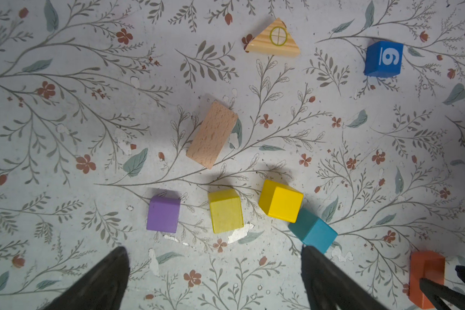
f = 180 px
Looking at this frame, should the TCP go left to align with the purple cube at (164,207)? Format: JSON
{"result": true}

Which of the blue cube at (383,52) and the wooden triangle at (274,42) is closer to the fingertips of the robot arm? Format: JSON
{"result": "wooden triangle"}

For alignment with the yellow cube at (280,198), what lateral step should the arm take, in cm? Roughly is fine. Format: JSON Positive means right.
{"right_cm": 6}

